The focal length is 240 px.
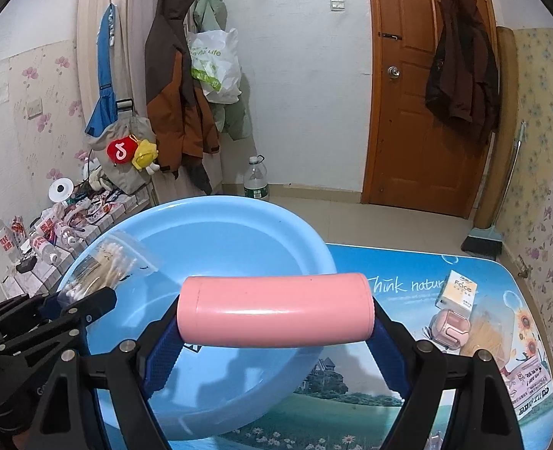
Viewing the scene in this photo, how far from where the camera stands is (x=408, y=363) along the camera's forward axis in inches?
2.33

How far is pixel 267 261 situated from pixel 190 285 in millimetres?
152

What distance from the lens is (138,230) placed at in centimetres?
24.7

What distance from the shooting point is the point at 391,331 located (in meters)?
0.077

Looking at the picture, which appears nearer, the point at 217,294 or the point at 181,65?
the point at 217,294

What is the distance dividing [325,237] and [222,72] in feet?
3.175

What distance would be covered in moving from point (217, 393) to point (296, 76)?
4.750ft

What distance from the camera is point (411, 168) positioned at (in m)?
1.301

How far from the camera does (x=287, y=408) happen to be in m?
0.154

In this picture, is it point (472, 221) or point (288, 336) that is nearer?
point (288, 336)

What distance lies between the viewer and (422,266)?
292mm

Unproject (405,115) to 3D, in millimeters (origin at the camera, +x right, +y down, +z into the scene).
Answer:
(763, -660, 1135)

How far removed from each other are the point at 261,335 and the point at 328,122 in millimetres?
1419

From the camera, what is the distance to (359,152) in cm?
136.1

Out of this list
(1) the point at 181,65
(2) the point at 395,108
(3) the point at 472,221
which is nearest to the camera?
(1) the point at 181,65

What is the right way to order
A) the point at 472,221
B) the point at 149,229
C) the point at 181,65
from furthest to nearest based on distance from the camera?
the point at 472,221
the point at 181,65
the point at 149,229

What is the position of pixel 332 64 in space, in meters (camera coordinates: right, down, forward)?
(0.320, -0.921, 1.085)

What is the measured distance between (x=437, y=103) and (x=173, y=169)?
1435 mm

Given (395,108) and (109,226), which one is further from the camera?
(395,108)

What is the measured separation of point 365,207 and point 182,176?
115.5 cm

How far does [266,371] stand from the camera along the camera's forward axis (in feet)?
0.584

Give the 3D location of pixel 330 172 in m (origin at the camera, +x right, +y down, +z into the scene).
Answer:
(0.351, -0.347, 1.489)

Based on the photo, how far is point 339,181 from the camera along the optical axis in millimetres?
1507
